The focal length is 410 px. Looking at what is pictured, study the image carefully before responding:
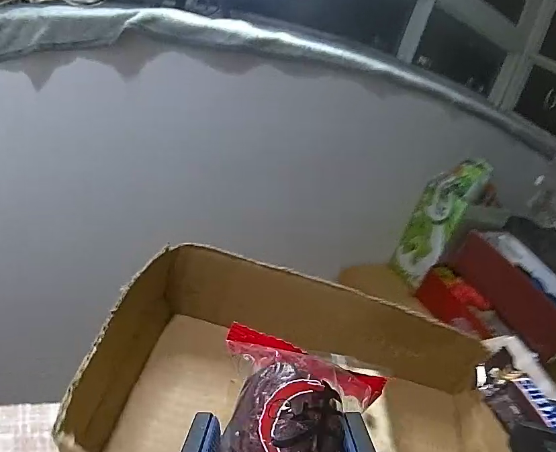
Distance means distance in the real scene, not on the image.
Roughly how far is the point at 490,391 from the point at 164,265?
212 mm

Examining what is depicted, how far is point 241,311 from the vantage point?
293mm

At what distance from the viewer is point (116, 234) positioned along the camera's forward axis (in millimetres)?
612

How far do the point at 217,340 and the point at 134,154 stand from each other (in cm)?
36.9

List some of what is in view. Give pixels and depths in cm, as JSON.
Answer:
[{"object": "open cardboard box", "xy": [125, 335], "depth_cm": 22.1}]

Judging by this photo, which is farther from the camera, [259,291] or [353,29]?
[353,29]

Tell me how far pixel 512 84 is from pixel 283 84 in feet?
5.780

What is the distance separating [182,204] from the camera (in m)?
0.640

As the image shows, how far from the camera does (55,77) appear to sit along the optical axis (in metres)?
0.457

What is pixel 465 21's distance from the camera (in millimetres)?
1530

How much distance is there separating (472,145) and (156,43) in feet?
2.259

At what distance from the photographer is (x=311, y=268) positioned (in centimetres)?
84.9

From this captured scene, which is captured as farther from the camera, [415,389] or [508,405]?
[415,389]

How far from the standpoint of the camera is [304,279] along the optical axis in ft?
0.918

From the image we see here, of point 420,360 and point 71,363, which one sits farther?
point 71,363

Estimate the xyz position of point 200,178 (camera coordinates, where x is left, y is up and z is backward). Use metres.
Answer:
(0.118, 0.076, -0.631)

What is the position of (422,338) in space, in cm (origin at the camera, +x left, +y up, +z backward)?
(-10.7, -8.0, -28.4)

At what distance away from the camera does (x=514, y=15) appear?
159.5 centimetres
